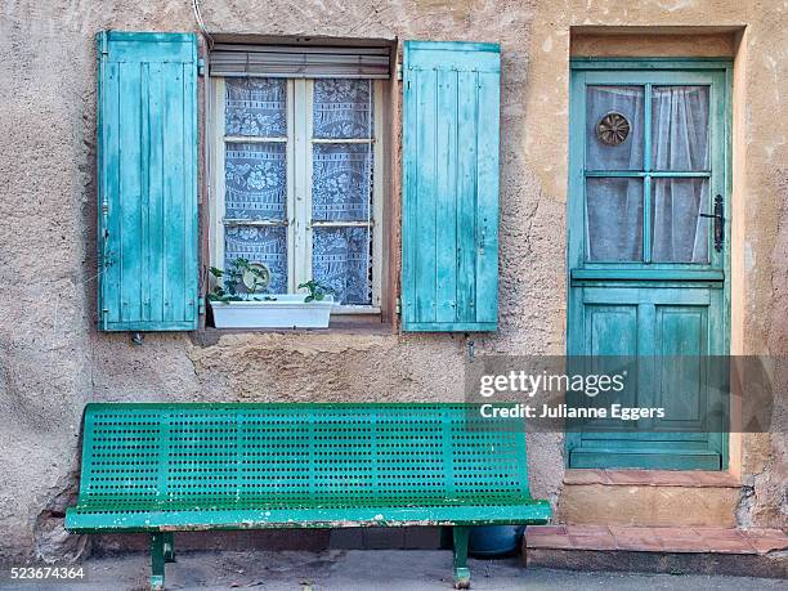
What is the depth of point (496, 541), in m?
5.21
